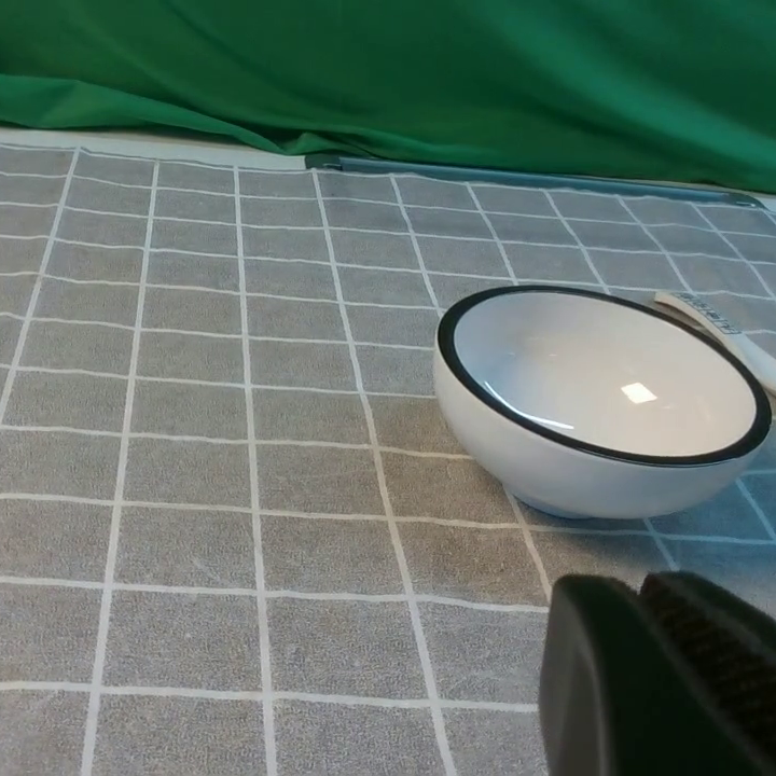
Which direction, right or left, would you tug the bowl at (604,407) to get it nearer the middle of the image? left
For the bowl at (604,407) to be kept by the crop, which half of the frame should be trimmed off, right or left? left
